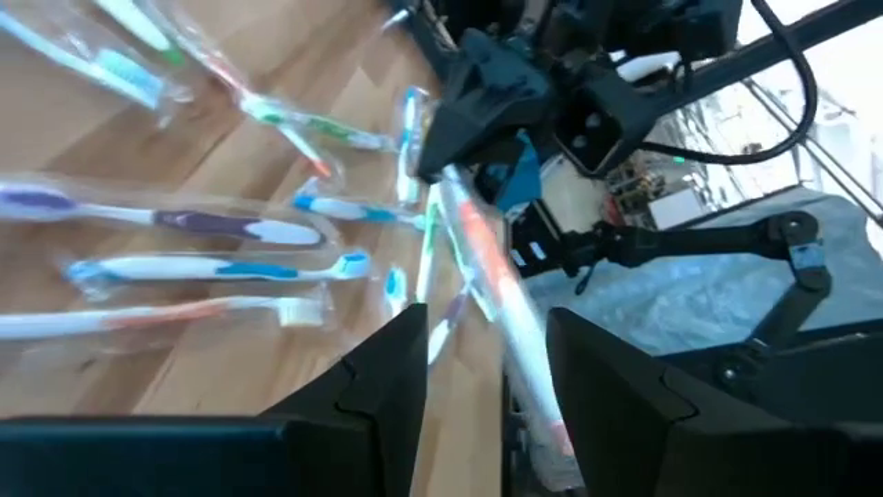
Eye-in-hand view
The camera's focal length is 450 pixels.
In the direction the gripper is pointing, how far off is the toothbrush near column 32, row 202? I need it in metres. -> 0.078 metres
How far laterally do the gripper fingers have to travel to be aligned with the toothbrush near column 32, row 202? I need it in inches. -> left: 7.0 inches
